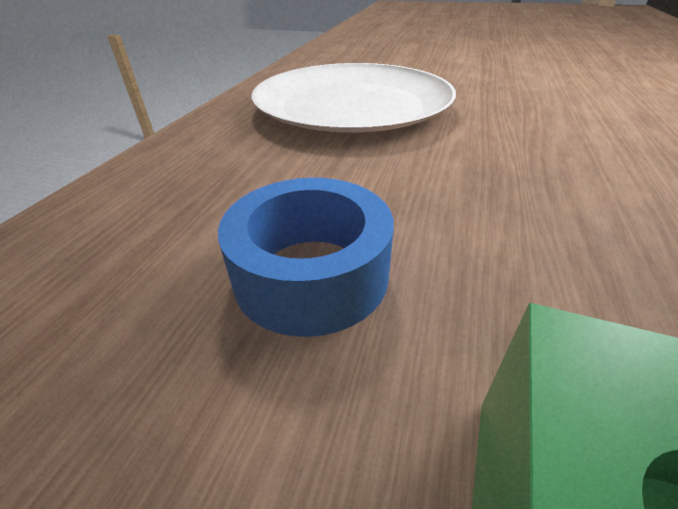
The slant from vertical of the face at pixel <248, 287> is 0 deg.
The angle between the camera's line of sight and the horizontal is 40 deg.
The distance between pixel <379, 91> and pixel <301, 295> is 0.461 m.
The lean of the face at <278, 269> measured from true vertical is 90 deg.
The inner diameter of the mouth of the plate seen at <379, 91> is 0.271 m.
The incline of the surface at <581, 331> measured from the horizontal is 0 deg.
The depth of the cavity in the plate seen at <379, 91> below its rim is 0.020 m.
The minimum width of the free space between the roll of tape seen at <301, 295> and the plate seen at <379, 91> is 0.154 m.
